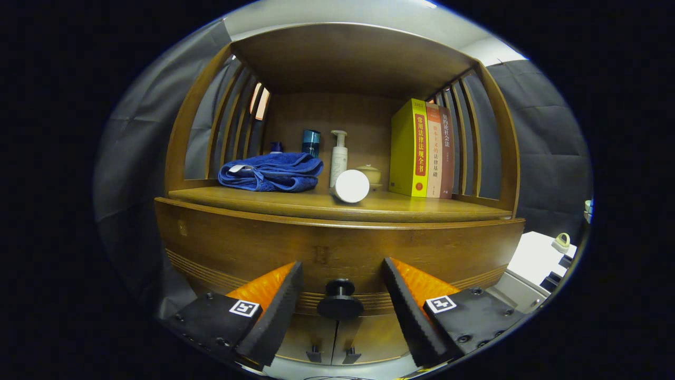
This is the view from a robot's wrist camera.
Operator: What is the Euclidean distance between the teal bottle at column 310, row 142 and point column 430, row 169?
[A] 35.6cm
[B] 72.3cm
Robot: A
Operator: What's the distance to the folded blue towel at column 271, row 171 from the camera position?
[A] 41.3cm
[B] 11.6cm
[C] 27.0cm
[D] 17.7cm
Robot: C
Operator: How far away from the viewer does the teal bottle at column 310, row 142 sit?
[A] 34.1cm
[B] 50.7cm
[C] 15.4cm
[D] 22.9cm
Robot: B
